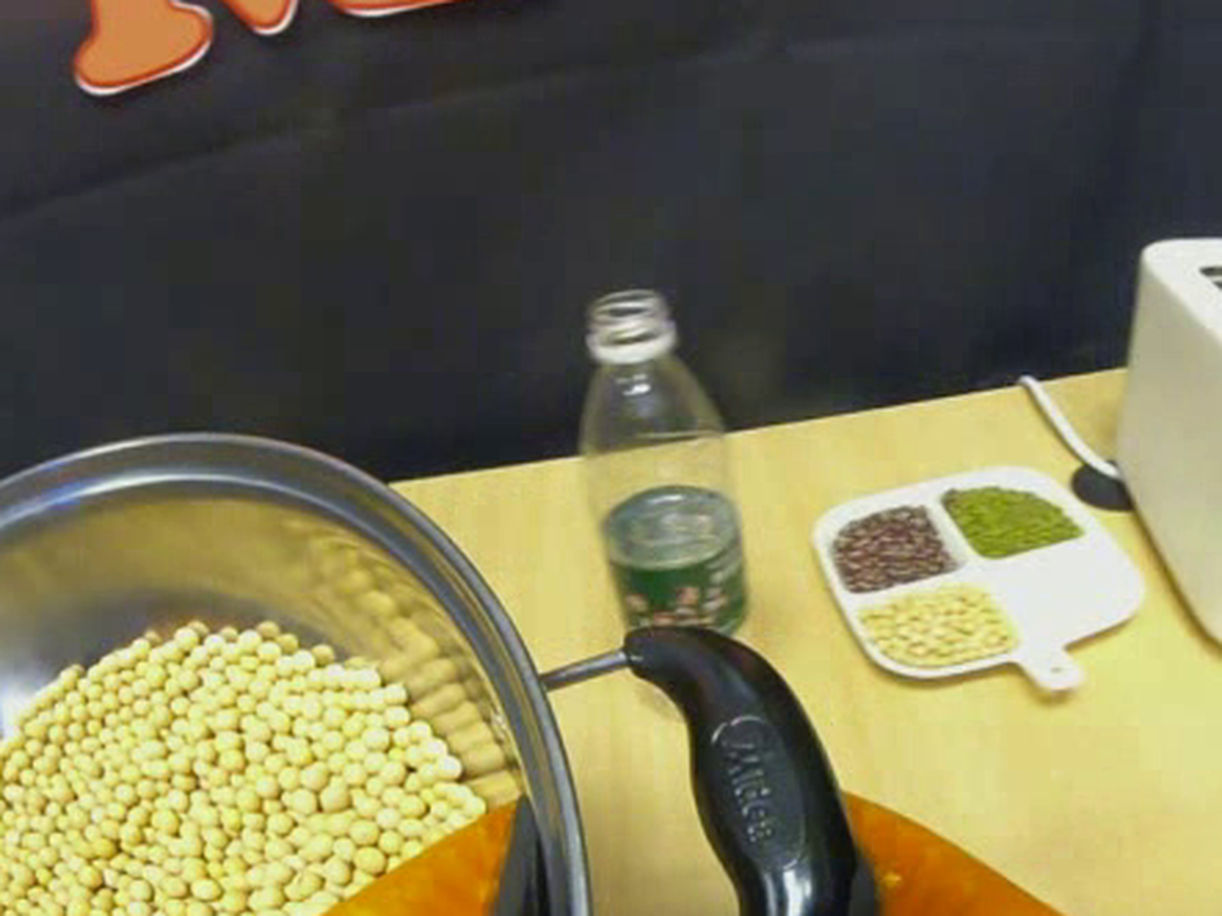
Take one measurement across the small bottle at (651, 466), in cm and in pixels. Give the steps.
Physical span: about 5.7 cm
Opposite edges: (584, 480), (728, 451)
Span in the image = sqrt((728 - 584)^2 + (480 - 451)^2) = 147 px
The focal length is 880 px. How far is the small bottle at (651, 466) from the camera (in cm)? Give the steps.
Distance = focal length * physical span / span in the image = 880 * 5.7 / 147 = 34.1 cm
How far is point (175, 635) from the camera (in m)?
0.233
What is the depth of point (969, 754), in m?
0.353
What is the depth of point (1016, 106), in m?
0.594
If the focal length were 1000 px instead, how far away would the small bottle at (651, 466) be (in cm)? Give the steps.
Distance = focal length * physical span / span in the image = 1000 * 5.7 / 147 = 38.8 cm
